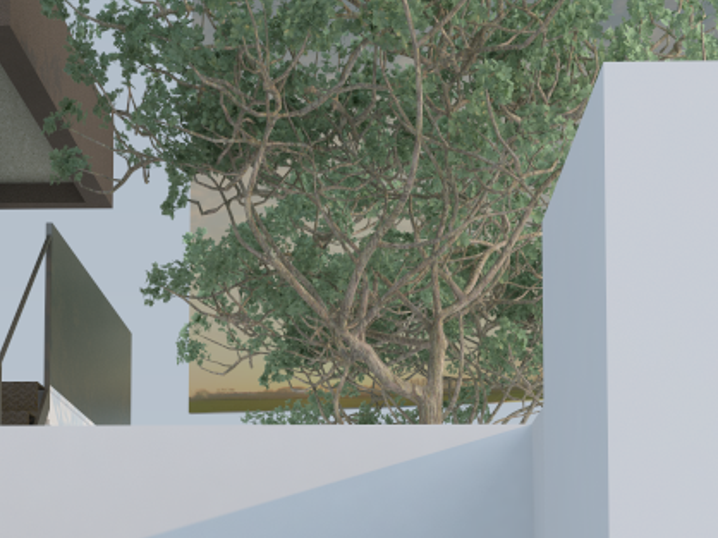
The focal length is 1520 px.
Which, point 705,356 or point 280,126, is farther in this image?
point 280,126

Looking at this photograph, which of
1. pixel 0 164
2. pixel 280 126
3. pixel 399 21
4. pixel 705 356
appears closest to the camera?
pixel 705 356

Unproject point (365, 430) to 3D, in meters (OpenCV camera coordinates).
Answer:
(0.03, 0.71, 6.70)

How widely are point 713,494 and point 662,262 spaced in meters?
0.42

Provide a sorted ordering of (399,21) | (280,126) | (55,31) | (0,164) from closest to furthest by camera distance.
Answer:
(399,21) → (280,126) → (55,31) → (0,164)

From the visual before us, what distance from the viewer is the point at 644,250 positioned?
273 centimetres

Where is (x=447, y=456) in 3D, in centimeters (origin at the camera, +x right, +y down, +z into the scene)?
(39, 82, 667)

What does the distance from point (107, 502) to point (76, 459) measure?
238 millimetres

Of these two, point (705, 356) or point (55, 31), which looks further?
point (55, 31)

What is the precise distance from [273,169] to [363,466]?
2.75 m

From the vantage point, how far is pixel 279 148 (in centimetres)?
882

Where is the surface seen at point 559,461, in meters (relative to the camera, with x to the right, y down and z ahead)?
(0.44, 0.42, 3.32)

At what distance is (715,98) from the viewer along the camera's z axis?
9.19 feet

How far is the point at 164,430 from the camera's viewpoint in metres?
6.71

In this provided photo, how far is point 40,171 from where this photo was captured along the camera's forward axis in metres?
12.6

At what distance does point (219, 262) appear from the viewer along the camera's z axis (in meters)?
9.72

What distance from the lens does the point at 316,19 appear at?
27.0ft

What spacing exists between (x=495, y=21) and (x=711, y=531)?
6170 millimetres

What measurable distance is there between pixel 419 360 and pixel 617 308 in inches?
537

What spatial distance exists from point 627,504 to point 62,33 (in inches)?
359

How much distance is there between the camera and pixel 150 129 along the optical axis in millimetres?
9837

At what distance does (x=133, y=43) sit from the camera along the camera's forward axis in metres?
8.99

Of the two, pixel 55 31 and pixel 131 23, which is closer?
pixel 131 23
